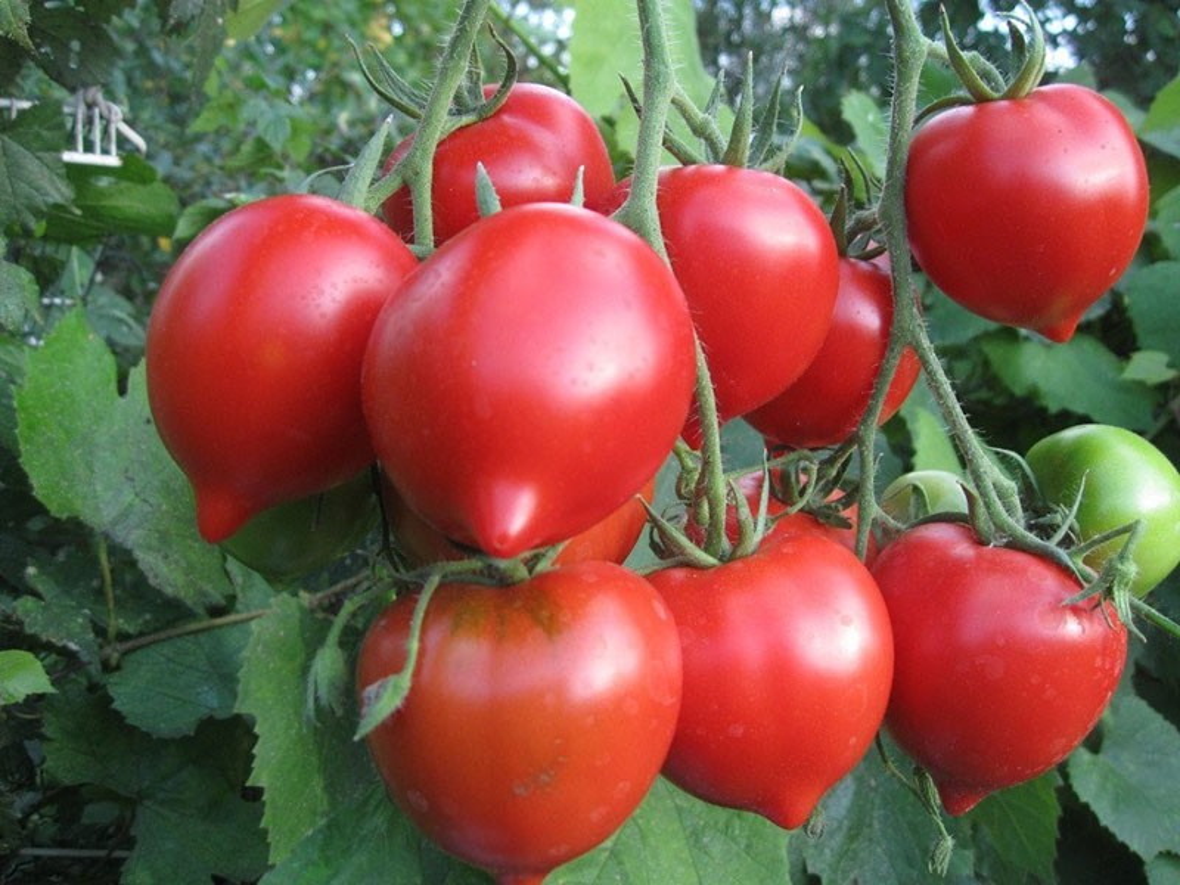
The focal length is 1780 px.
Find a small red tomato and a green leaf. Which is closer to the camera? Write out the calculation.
Small red tomato: at (270, 351), depth ≈ 35.4 cm
Green leaf: at (111, 463), depth ≈ 56.2 cm
Comparison: 35.4 < 56.2
Closer: small red tomato
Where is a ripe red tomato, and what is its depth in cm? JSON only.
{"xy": [528, 378], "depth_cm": 32.6}
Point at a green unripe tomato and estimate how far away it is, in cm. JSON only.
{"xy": [306, 530], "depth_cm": 42.3}
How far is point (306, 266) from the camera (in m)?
0.359
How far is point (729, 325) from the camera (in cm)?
40.7
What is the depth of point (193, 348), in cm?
35.8
